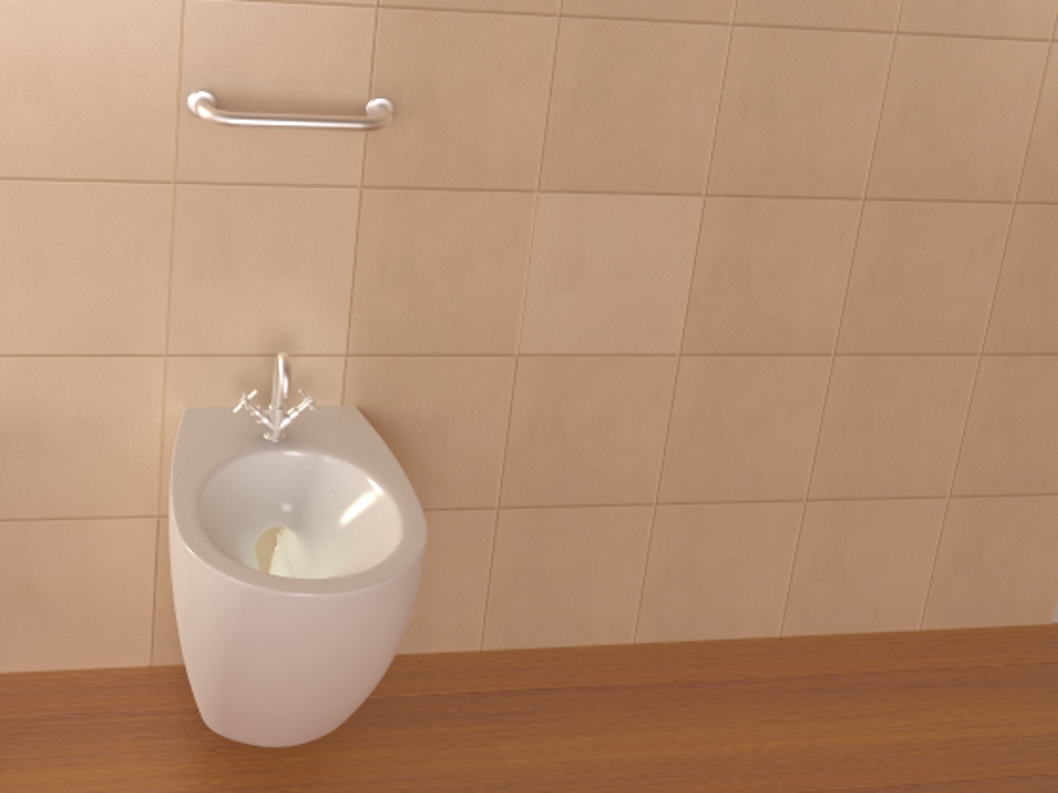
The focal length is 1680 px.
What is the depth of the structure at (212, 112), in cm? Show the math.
Edge pixels: (187, 107), (392, 115)
True size ≈ 28.5 cm
Size in pixels = √((392 - 187)² + (115 - 107)²) = 205 px
Distance from the camera = focal length × true size / size in pixels = 1680 × 28.5 / 205 = 233.6 cm
